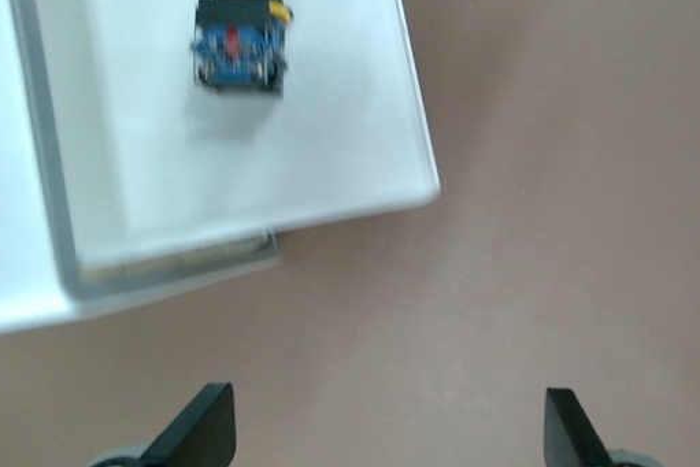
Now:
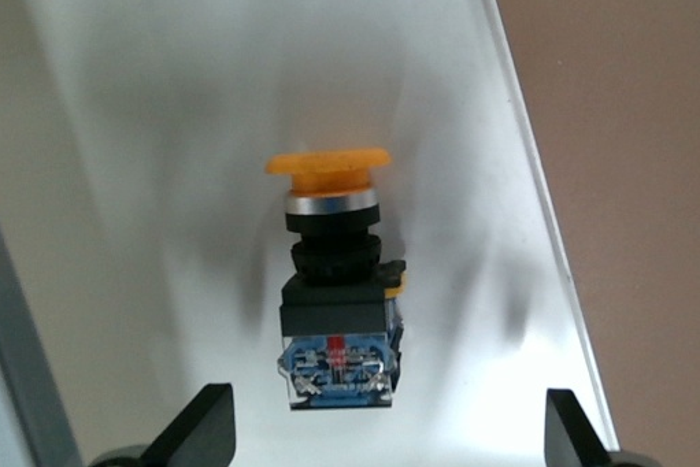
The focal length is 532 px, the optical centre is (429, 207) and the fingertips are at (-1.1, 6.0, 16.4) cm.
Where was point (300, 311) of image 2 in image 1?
[209, 3]
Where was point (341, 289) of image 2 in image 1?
out of view
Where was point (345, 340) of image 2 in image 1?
[238, 33]
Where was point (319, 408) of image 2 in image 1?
[215, 89]
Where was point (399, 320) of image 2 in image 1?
[283, 48]
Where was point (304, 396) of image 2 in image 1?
[205, 73]
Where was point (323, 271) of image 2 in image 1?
out of view
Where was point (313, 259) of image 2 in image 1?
out of view
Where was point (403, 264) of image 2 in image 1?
[290, 13]
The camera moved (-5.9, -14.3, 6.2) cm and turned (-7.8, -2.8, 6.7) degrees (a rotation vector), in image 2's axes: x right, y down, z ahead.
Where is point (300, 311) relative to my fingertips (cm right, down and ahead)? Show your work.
Match in image 1: (209, 3)
Lens distortion: small
Corrected for the turn = (209, 3) rotated by (7.8, 2.8, -6.7) degrees = (199, -52)
Shift in y = -52 - 311 = -363 px
Pixels from centre = -52 - 207 = -259 px
Depth = (focal length * move down - pixels from centre * move ahead) / shift = (532 * (-14.3) - (-259) * 6.2) / (-363) = (-7607.6 - (-1605.8)) / (-363) = -6001.8 / (-363) = 16.5 cm
Right of the camera = (x - centre x) * depth / focal length = (300 - 429) * 16.5 / 532 = -4.0 cm
Down from the camera = (y - centre y) * depth / focal length = (311 - 207) * 16.5 / 532 = 3.2 cm
From the fingertips = (right, down, depth) - fingertips = (-4.0, 3.2, 16.5) - (-1.1, 6.0, 16.4) = (-2.9, -2.8, 0.1) cm
Between the fingers? no
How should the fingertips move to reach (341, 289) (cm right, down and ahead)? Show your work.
Match in image 1: out of view, so can't triangulate
Depth by eye ≈ 16.5 cm
Right of the camera = (x - centre x) * depth / focal length = (341 - 429) * 16.5 / 532 = -2.7 cm
Down from the camera = (y - centre y) * depth / focal length = (289 - 207) * 16.5 / 532 = 2.5 cm
From the fingertips = (right, down, depth) - fingertips = (-2.7, 2.5, 16.5) - (-1.1, 6.0, 16.4) = (-1.6, -3.5, 0.1) cm
Between the fingers? no
